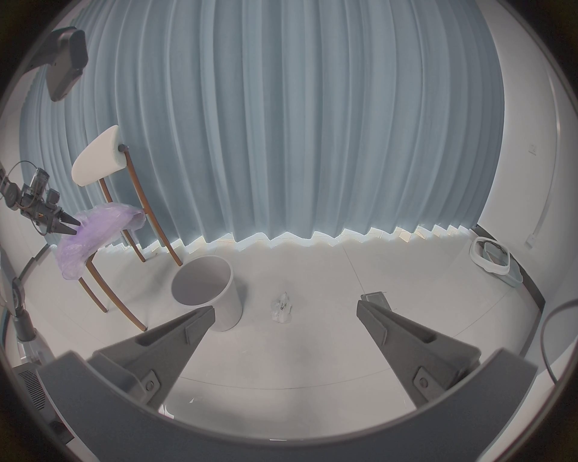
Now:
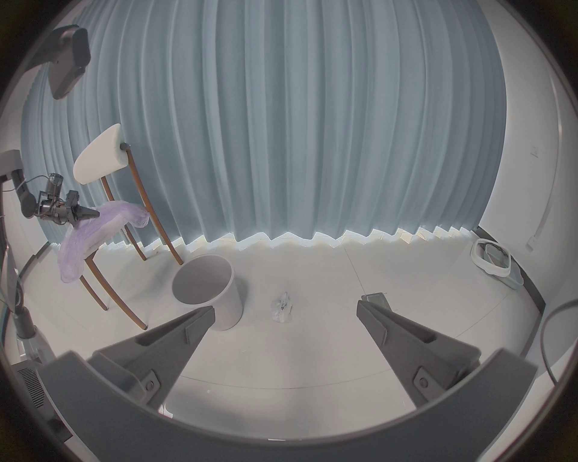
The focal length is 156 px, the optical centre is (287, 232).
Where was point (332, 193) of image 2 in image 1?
[331, 192]
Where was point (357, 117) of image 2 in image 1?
[354, 116]
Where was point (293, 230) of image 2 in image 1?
[292, 230]
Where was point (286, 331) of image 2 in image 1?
[285, 331]
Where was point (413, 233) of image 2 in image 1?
[411, 231]
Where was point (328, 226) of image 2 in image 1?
[327, 225]
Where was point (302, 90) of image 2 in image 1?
[300, 91]
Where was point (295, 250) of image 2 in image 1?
[294, 250]
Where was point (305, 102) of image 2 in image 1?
[302, 102]
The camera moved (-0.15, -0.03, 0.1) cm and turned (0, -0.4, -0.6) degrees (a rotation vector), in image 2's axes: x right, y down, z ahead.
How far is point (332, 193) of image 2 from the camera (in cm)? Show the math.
In image 1: (331, 192)
Lens distortion: small
Without the rotation = (331, 192) rotated by (0, 0.4, 0.6) degrees = (333, 192)
Disparity in x = 333 - 332 = 1 px, too small to triangulate
Depth by eye ≈ 79.2 cm
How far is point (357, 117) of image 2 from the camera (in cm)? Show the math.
In image 1: (354, 116)
Lens distortion: too large to triangulate
Depth by eye ≈ 56.2 cm
